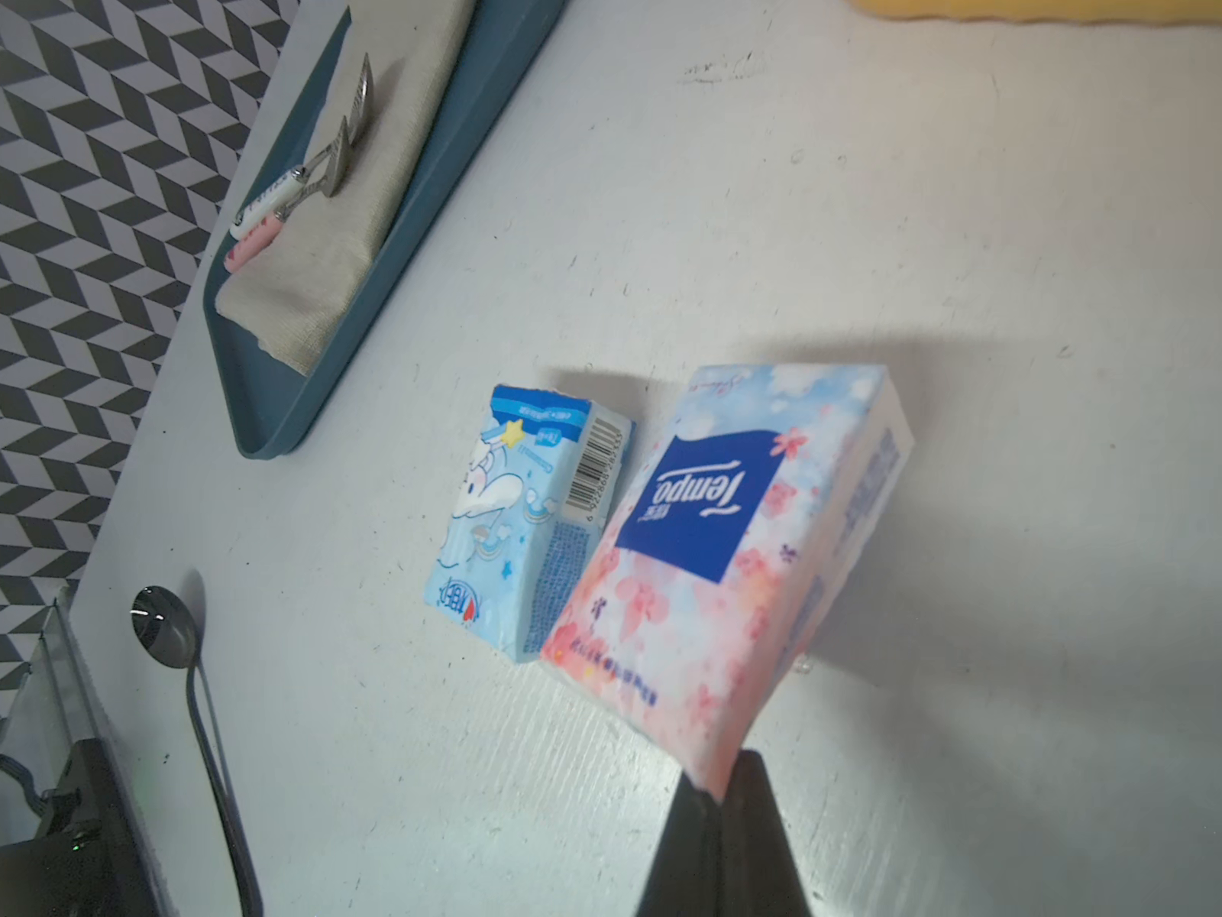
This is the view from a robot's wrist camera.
| the pink pack at [721, 547]_width (cm) | 4.5 |
| the pink pack at [721, 547] end-to-end length (cm) | 6.9 |
| camera proximity the worktop vs the pink pack at [721, 547] | pink pack |
| the pale blue pack at [528, 517] depth estimate (cm) | 14.6 |
